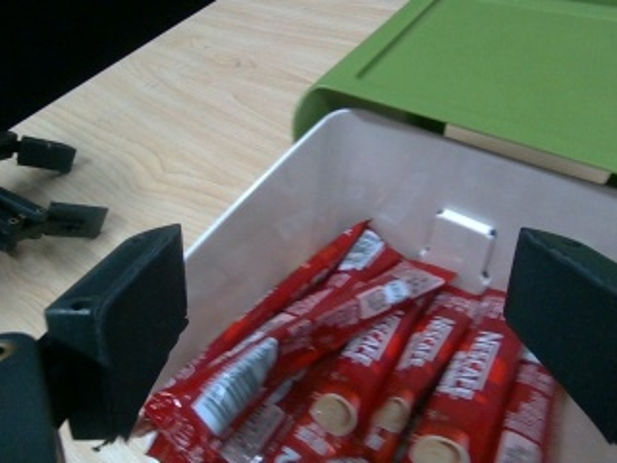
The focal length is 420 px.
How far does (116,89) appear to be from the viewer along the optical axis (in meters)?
0.445

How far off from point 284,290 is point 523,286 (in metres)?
0.112

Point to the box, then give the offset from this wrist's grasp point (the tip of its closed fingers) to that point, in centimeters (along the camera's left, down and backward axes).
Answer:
(330, 182), offset (-0.3, -2.9, -8.5)

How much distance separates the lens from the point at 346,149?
18.8 centimetres

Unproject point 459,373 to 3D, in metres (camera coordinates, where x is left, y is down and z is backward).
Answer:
(-0.056, 0.052, -0.154)

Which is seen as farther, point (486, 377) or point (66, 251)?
point (66, 251)

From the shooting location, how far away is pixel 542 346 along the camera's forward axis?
88 millimetres

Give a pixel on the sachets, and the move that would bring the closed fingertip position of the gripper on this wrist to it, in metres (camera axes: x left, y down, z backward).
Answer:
(359, 384), offset (-0.011, 0.051, -0.043)

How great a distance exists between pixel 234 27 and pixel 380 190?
0.399 metres

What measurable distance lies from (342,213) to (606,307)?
0.496ft

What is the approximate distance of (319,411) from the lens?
148 mm

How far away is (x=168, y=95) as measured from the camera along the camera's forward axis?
16.74 inches

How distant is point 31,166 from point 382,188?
313 millimetres

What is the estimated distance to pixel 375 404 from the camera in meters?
0.151

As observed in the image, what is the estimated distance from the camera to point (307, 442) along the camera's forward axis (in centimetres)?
14.2

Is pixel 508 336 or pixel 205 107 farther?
pixel 205 107

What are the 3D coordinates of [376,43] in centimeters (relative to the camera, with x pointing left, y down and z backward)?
(-3.1, -8.6, -19.1)

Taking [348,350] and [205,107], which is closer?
[348,350]

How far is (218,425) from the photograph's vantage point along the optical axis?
133 mm
